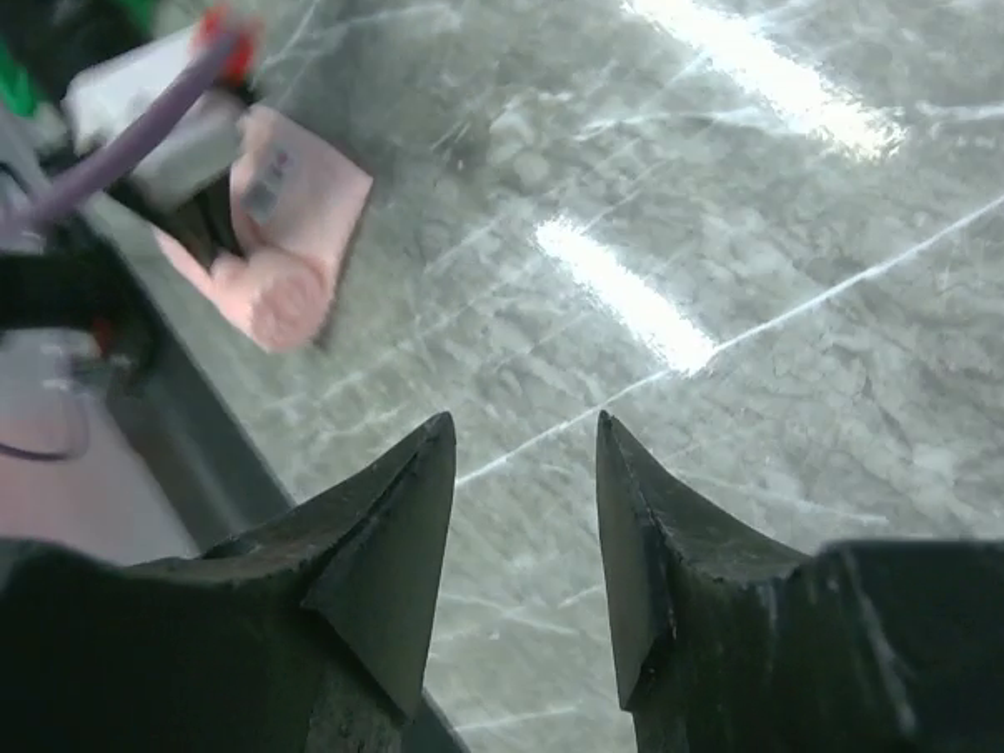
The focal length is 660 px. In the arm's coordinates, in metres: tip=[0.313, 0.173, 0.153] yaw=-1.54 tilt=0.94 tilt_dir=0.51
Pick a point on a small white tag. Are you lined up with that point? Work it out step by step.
Small white tag: pixel (260, 199)
Going straight down, the gripper lands at: (721, 371)
Error right in the image ~ -0.303 m
Error up in the image ~ 0.094 m
Image right, in the arm's axes = (cos(yaw), sin(yaw)) = (cos(-1.54), sin(-1.54)) = (0.031, -1.000)
Image up, in the arm's axes = (-sin(yaw), cos(yaw)) = (1.000, 0.031)
Move = error right * image right + error up * image up = -0.303 * (0.031, -1.000) + 0.094 * (1.000, 0.031) = (0.085, 0.306) m
Target = tip + move = (0.313, 0.173) + (0.085, 0.306) = (0.398, 0.479) m
Distance to move = sqrt(0.085**2 + 0.306**2) = 0.318 m
Lined up (within 0.02 m)? 0.318 >= 0.02, so no
